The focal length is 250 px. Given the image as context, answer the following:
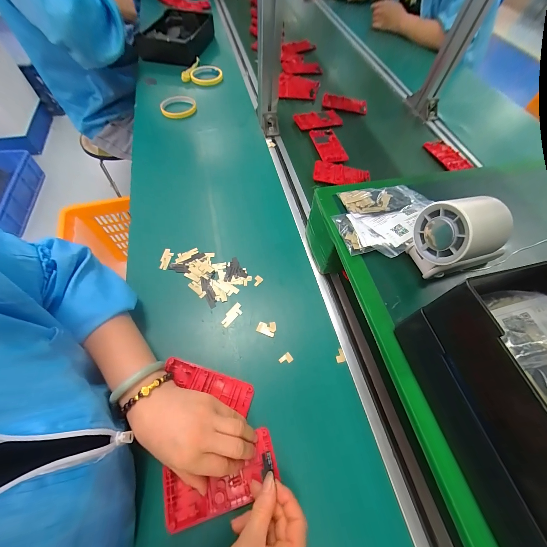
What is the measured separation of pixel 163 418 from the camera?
0.822ft

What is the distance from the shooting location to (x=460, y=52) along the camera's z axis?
55.0cm

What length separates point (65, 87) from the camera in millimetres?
769

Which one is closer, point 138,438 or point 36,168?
point 138,438

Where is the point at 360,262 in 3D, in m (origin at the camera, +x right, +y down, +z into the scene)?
(0.107, -0.013, 0.301)

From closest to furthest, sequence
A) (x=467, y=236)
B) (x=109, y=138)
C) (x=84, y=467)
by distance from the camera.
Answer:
(x=84, y=467) < (x=467, y=236) < (x=109, y=138)

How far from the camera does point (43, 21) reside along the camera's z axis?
1.852 ft

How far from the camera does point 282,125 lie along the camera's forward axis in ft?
1.92

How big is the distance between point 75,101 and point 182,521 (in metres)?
1.17

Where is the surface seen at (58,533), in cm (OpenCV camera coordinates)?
(-14.6, 17.7, 16.7)

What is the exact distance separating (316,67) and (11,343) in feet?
2.96

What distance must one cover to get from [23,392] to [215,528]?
0.806ft

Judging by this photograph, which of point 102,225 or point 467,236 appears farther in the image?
point 102,225

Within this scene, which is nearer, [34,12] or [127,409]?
[127,409]

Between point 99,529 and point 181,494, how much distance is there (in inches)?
3.52

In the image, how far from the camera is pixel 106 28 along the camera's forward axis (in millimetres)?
649

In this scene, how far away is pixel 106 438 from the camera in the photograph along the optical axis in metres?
0.21

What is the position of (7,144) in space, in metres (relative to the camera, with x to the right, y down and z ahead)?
(-1.587, -0.774, 1.464)

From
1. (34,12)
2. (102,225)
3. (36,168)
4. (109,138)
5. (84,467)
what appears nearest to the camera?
(84,467)

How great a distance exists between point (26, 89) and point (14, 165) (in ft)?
2.12

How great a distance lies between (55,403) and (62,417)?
0.01 metres

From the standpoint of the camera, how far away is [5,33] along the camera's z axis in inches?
56.56

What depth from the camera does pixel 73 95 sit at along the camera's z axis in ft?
2.59
